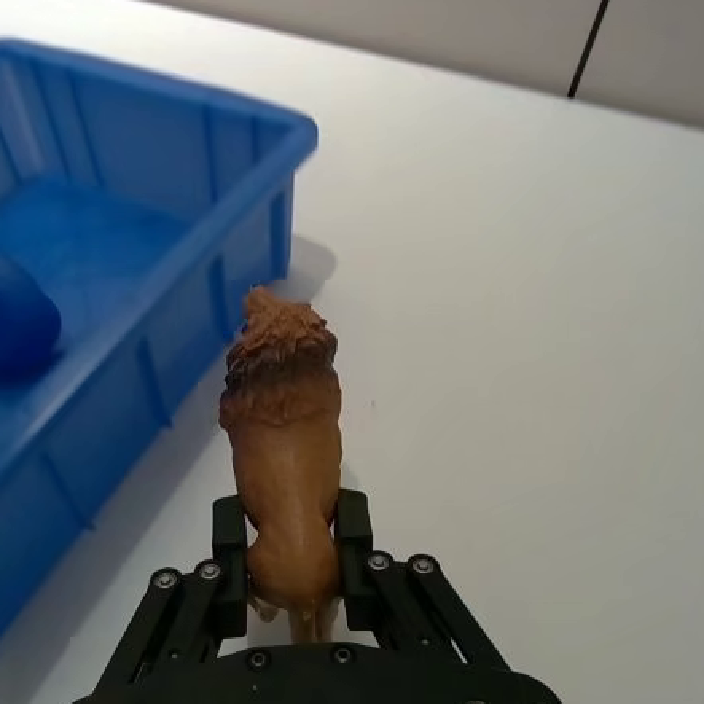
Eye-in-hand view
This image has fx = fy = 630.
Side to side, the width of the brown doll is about 28 millimetres.
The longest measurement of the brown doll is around 80 millimetres.
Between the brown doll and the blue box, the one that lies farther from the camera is the blue box.
